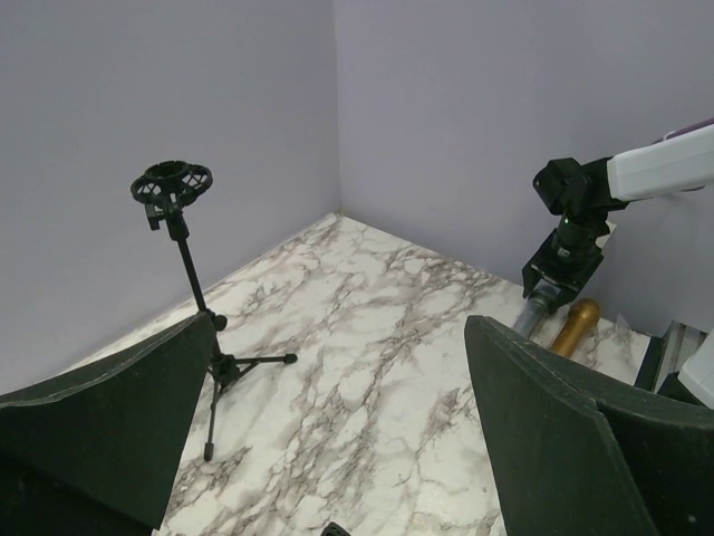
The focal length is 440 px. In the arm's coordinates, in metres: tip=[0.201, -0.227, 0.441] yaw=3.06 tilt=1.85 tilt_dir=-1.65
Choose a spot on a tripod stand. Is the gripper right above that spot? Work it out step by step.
Tripod stand: pixel (190, 269)
Spot straight below the gripper: below the image
Error right in the image ≈ -0.197 m
Error up in the image ≈ 0.312 m
Image right, in the arm's axes = (cos(yaw), sin(yaw)) = (cos(3.06), sin(3.06)) = (-0.997, 0.082)
Image up, in the arm's axes = (-sin(yaw), cos(yaw)) = (-0.082, -0.997)
Move = error right × image right + error up × image up = -0.197 × (-0.997, 0.082) + 0.312 × (-0.082, -0.997) = (0.171, -0.327) m
Target = tip + move = (0.201, -0.227) + (0.171, -0.327) = (0.372, -0.554) m
Distance to move = √(0.171² + (-0.327)²) = 0.369 m
Lined up (within 0.02 m)? 0.369 ≥ 0.02, so no
